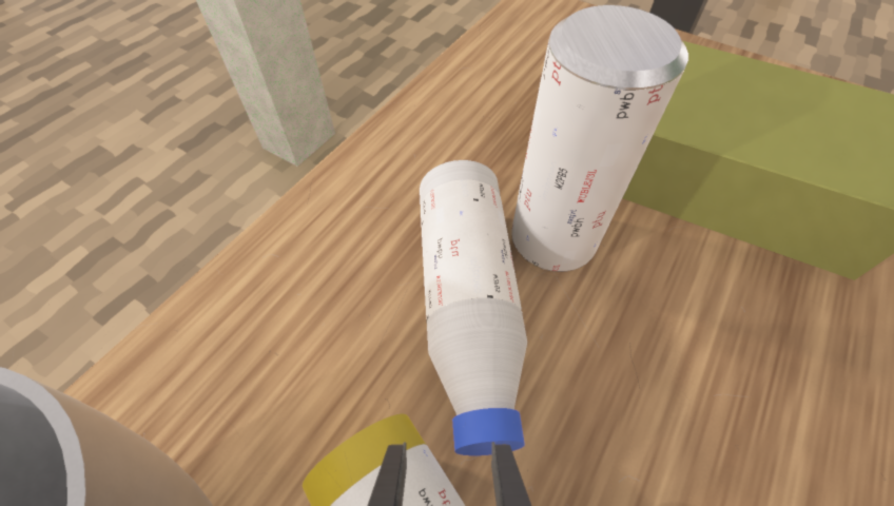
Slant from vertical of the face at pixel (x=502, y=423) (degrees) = 70
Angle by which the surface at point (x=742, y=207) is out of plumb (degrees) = 0
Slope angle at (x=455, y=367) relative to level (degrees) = 45
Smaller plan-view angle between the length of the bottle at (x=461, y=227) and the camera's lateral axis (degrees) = 86
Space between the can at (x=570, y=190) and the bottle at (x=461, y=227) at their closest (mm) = 7
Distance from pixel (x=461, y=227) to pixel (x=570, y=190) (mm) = 57
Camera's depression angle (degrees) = 56
